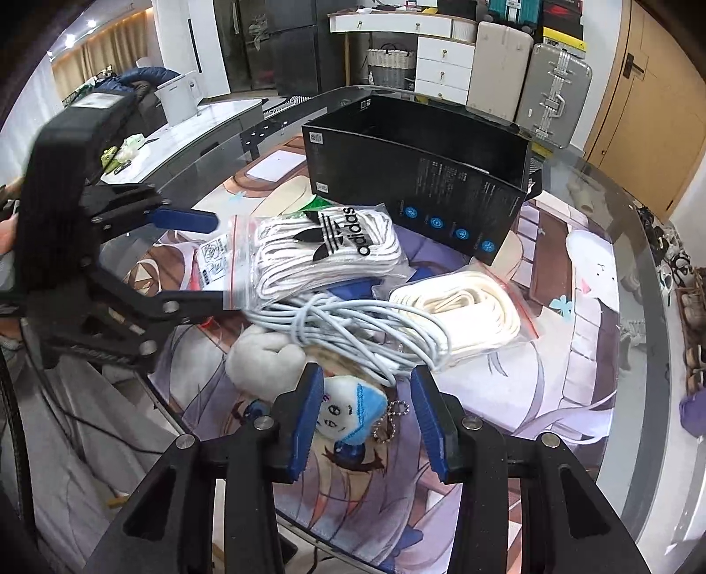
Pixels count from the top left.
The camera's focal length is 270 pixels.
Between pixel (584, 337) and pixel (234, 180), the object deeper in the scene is pixel (234, 180).
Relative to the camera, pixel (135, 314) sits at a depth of 9.8 centimetres.
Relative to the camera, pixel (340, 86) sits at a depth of 157.7 centimetres.
